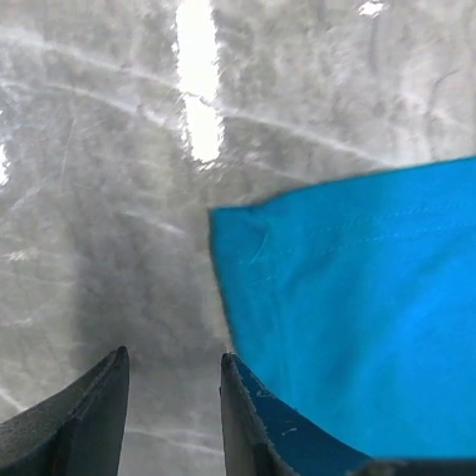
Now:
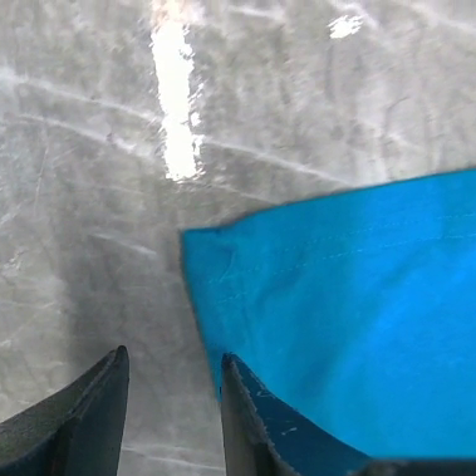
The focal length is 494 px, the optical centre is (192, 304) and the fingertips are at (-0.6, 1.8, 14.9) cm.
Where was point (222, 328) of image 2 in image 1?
[251, 311]
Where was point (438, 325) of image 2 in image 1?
out of view
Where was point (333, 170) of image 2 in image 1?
[373, 148]
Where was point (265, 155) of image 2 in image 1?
[302, 131]
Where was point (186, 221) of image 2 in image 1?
[217, 199]
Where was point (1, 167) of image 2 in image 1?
[27, 138]
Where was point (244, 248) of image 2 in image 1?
[277, 228]
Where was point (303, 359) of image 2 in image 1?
[332, 347]
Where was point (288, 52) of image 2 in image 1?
[330, 20]
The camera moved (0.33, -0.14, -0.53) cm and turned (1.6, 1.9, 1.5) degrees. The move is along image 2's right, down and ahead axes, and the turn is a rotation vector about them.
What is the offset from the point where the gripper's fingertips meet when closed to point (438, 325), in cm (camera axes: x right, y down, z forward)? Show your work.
Same point in image 1: out of view, so can't triangulate
Depth by eye ≈ 17.2 cm
Right of the camera = (x − centre x) × depth ÷ focal length = (438 − 192) × 17.2 ÷ 494 = 8.6 cm
Down from the camera = (y − centre y) × depth ÷ focal length = (325 − 304) × 17.2 ÷ 494 = 0.7 cm
Offset = (right, down, depth) − fingertips = (8.6, 0.7, 17.2) − (-0.6, 1.8, 14.9) = (9.2, -1.1, 2.3) cm
Would the fingertips close on that exact spot? no
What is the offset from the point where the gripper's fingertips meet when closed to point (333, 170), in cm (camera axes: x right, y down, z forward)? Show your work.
Same point in image 1: (373, 148)
Lens distortion: small
Without the rotation = (373, 148) rotated by (-1.6, -1.9, -1.5) degrees = (349, 160)
Shift in x = 349 − 333 = 16 px
Pixels from centre = 349 − 192 = 157 px
Depth = (focal length × move right − pixels from centre × move ahead) ÷ shift = (494 × 0.33 − 157 × (-0.53)) ÷ 16 = (163.02 − (-83.21)) ÷ 16 = 246.23 ÷ 16 = 15.4 cm
Right of the camera = (x − centre x) × depth ÷ focal length = (333 − 192) × 15.4 ÷ 494 = 4.4 cm
Down from the camera = (y − centre y) × depth ÷ focal length = (170 − 304) × 15.4 ÷ 494 = -4.2 cm
Offset = (right, down, depth) − fingertips = (4.4, -4.2, 15.4) − (-0.6, 1.8, 14.9) = (5.0, -6.0, 0.5) cm
Would the fingertips close on that exact spot? no
